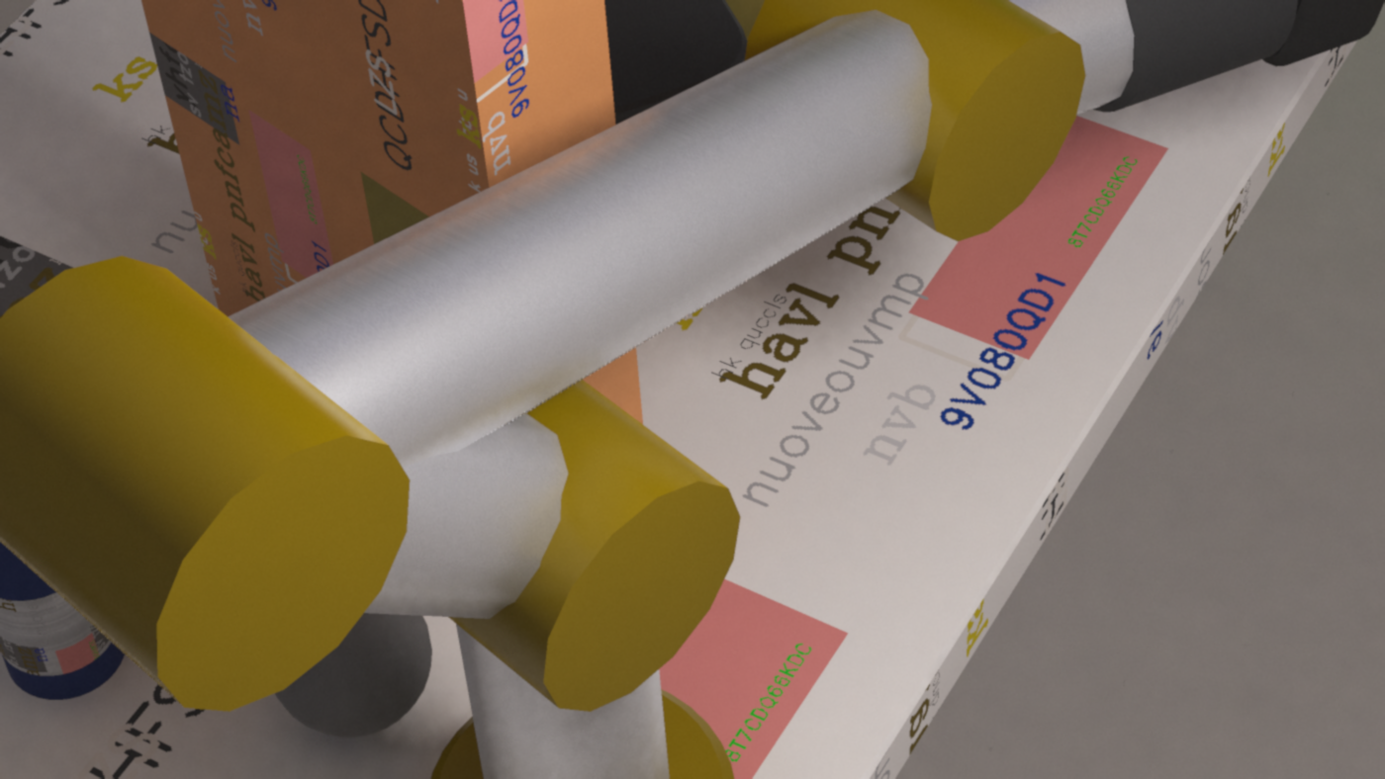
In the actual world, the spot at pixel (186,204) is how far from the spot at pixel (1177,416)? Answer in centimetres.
~105.3 centimeters
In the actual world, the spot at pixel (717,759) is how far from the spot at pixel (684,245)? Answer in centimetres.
~21.2 centimeters
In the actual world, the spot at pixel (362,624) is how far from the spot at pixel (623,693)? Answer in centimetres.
~16.3 centimeters
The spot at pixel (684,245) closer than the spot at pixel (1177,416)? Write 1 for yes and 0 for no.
1
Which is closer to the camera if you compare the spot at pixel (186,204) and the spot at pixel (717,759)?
The nearer one is the spot at pixel (717,759).
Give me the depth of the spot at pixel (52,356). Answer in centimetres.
The spot at pixel (52,356) sits about 70.6 centimeters away.
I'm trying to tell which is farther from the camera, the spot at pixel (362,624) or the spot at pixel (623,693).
The spot at pixel (362,624), by depth.
